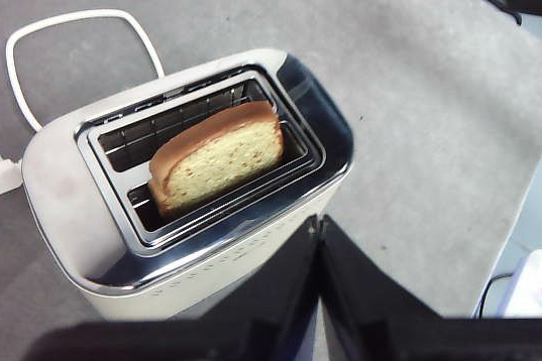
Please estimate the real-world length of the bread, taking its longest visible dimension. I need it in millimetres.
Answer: 109 mm
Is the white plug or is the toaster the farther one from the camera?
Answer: the white plug
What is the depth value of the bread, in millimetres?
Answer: 356 mm
